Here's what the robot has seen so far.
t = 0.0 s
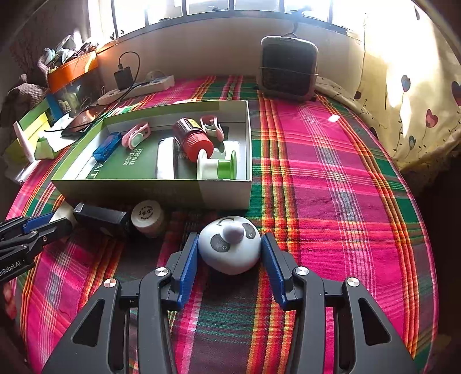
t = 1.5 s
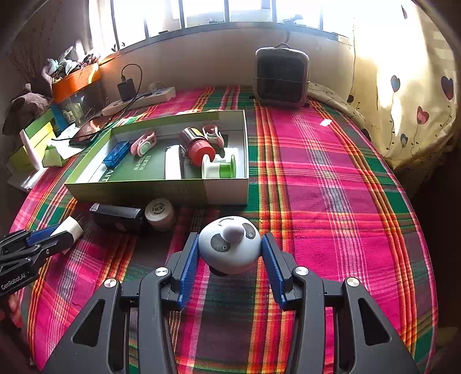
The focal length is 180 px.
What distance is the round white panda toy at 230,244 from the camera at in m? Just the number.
0.104
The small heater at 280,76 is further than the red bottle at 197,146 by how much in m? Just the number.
0.094
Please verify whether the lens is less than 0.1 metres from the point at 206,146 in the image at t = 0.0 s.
nope
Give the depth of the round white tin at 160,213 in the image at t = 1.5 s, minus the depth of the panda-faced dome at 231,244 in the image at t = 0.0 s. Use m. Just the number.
0.042
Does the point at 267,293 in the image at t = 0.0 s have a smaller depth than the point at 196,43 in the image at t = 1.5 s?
yep
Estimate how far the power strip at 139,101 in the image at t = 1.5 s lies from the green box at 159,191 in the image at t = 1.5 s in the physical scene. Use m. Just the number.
0.414
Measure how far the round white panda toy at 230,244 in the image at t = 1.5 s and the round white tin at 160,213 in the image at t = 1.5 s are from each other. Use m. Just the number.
0.076
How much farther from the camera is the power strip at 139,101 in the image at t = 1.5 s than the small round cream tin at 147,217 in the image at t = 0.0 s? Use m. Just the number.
0.293
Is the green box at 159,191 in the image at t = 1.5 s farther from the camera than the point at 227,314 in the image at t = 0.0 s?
yep
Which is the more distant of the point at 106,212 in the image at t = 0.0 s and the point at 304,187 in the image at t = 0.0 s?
point at 304,187 in the image at t = 0.0 s
